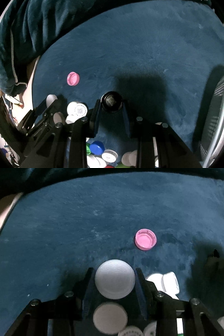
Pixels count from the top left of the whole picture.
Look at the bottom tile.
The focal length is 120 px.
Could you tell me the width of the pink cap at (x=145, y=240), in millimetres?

Best guess: 32 millimetres.

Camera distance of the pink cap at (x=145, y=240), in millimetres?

Its depth is about 169 millimetres.

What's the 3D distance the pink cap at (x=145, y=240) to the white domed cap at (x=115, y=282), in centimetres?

Looks like 8.5 centimetres.

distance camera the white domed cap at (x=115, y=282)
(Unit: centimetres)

Close to 10.7 centimetres.

